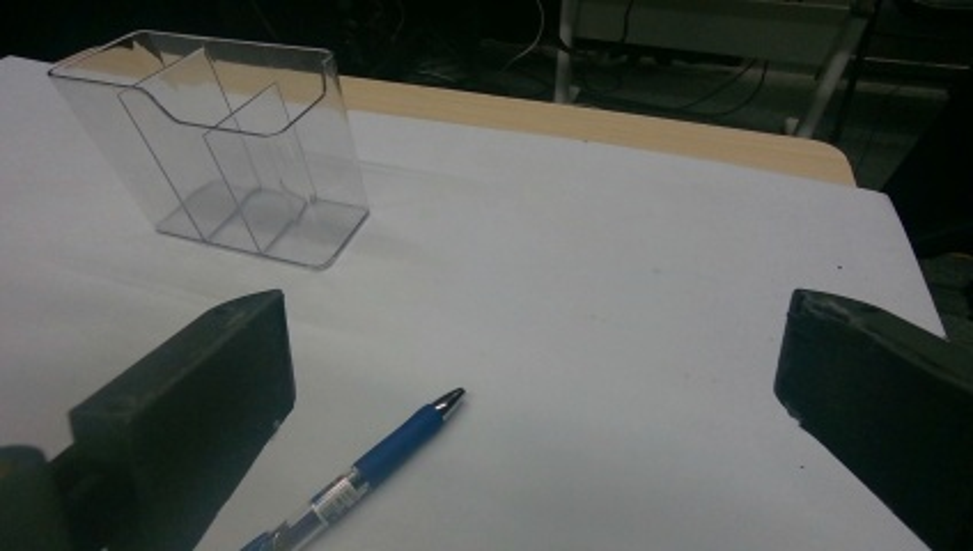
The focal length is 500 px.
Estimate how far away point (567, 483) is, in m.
0.195
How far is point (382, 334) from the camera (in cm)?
24.9
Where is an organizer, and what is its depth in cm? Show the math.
Location: (216, 184)
Edges: (91, 134), (356, 162)
Apparent size = √((356 - 91)² + (162 - 134)²) = 266 px
True size ≈ 13.4 cm
Depth = focal length · true size / apparent size = 500 · 13.4 / 266 = 25.2 cm
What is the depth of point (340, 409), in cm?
22.0
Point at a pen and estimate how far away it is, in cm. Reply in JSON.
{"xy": [386, 455], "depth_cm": 19.5}
